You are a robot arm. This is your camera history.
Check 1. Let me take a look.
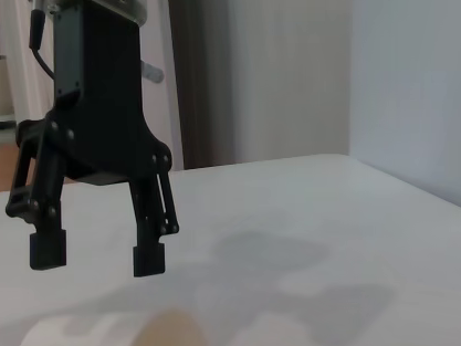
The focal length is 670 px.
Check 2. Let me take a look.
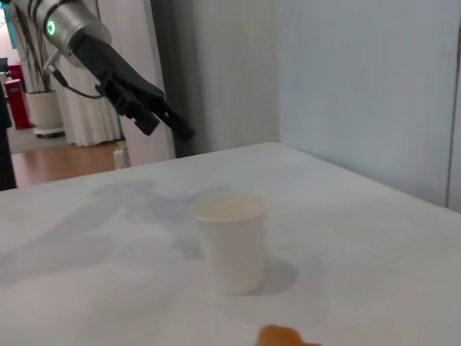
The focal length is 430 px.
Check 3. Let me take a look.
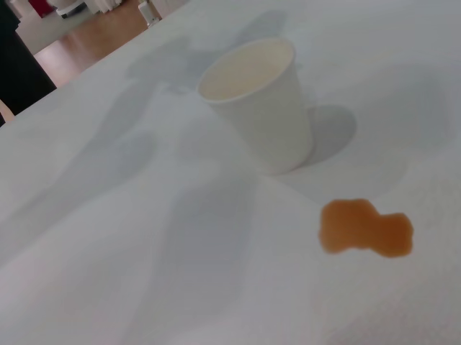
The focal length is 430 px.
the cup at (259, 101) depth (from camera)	1.0 ft
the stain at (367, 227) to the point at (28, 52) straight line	3.5 ft
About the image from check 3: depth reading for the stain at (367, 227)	0.9 ft
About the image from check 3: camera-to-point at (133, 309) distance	1.0 ft
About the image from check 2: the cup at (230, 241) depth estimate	1.3 ft
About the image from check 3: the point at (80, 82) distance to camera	2.3 ft
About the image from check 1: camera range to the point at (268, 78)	5.2 ft
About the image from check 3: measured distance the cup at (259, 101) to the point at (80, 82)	1.6 ft
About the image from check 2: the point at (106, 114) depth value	11.7 ft
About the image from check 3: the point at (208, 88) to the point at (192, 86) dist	0.6 ft
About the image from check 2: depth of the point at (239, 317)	1.3 ft
